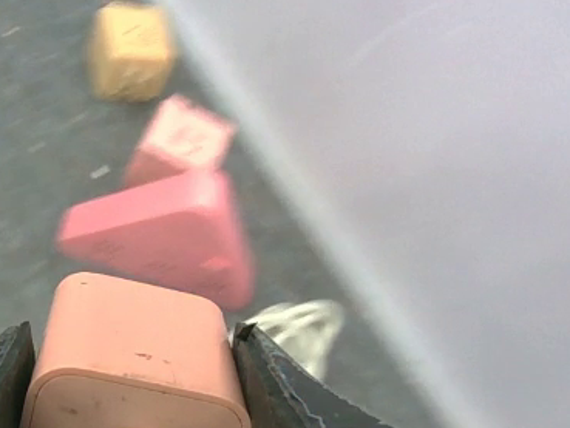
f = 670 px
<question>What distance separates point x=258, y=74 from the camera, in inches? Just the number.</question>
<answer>25.1</answer>
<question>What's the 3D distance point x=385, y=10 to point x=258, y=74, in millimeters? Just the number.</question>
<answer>145</answer>
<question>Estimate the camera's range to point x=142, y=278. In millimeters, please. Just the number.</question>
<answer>492</answer>
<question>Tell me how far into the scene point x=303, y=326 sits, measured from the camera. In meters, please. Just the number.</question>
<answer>0.481</answer>
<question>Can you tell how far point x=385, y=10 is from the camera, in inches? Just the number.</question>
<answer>20.9</answer>
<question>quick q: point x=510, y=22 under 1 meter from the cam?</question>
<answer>Yes</answer>
